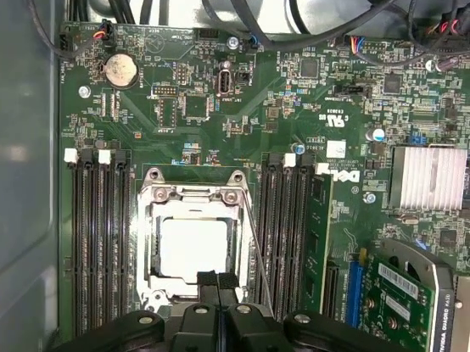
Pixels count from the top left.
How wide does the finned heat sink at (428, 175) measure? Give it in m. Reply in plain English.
Measured across, the finned heat sink at (428, 175) comes to 0.048 m.

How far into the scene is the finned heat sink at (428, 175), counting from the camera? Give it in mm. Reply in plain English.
The finned heat sink at (428, 175) has a depth from the camera of 224 mm.

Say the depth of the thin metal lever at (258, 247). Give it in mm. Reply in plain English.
The distance from the camera to the thin metal lever at (258, 247) is 230 mm.

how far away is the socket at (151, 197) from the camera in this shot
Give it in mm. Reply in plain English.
Looking through the camera, the socket at (151, 197) is about 223 mm away.

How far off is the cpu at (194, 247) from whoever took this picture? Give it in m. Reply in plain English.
The camera is separated from the cpu at (194, 247) by 0.224 m.

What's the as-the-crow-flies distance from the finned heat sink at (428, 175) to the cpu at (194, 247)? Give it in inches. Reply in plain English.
Straight-line distance, the finned heat sink at (428, 175) to the cpu at (194, 247): 6.5 in.

